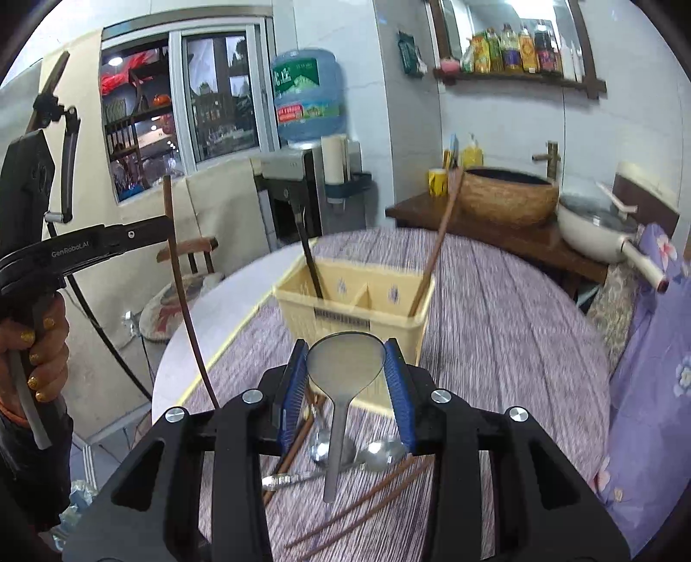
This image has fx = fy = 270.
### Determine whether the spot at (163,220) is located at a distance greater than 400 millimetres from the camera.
no

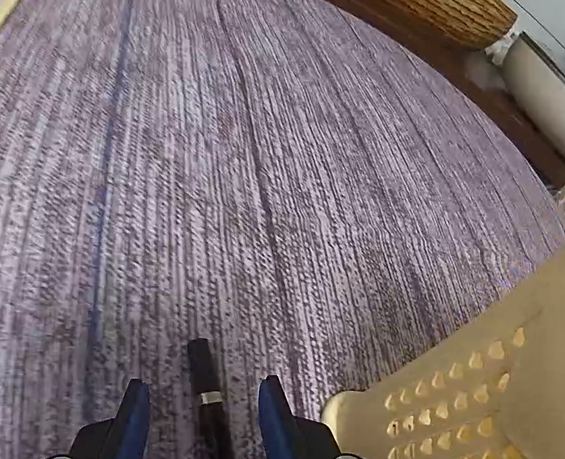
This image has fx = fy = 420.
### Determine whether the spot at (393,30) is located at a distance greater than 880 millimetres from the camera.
no

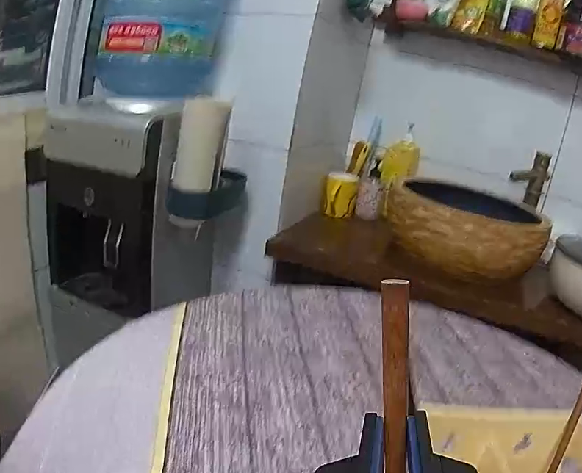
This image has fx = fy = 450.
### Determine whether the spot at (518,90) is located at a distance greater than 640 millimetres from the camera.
yes

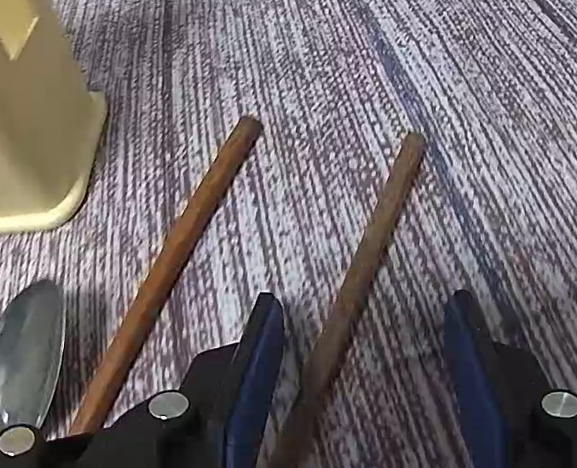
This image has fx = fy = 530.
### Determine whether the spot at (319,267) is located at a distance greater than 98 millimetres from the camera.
yes

